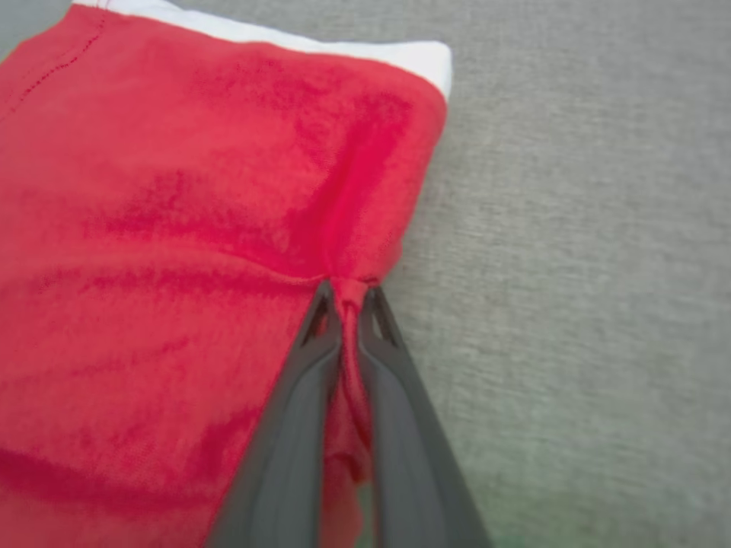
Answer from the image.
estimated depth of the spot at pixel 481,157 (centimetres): 12.1
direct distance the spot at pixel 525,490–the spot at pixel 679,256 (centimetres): 7.8
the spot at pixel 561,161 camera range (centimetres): 11.8
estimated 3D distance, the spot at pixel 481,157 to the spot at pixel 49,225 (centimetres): 14.9
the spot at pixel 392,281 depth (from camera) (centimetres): 10.9
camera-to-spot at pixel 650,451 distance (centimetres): 9.0
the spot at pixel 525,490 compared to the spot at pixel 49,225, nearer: spot at pixel 525,490
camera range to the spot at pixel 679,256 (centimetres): 10.5
